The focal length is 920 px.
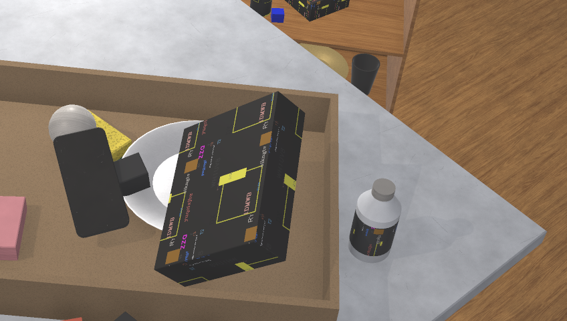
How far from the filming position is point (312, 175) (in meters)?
1.38

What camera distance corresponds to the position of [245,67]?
1.54 m

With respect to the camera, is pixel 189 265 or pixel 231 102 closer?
pixel 189 265

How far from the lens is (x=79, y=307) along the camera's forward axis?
3.743 ft

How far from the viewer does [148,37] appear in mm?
1576

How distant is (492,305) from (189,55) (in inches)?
37.32

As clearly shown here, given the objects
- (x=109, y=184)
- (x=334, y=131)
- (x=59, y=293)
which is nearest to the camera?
(x=59, y=293)

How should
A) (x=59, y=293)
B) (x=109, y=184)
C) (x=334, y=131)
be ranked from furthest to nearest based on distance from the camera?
1. (x=334, y=131)
2. (x=109, y=184)
3. (x=59, y=293)

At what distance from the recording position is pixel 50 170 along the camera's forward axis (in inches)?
52.49

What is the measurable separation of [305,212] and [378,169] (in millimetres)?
152

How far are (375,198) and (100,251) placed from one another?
0.37m

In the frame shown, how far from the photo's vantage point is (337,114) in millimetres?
1373

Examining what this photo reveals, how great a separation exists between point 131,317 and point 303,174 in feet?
1.27

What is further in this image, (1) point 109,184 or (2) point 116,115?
(2) point 116,115

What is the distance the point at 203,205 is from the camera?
3.801ft

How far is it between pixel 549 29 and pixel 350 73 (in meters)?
0.70

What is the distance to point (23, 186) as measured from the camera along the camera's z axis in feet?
4.29

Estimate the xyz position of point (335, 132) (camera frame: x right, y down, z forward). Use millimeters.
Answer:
(75, -40, 1344)

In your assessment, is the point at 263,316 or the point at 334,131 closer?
the point at 263,316

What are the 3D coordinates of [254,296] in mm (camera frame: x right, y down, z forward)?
(-35, 165, 1123)

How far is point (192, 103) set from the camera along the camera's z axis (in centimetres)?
141.5

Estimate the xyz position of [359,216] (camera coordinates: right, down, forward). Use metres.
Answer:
(0.101, 0.074, 1.231)

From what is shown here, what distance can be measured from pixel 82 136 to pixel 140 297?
261 millimetres
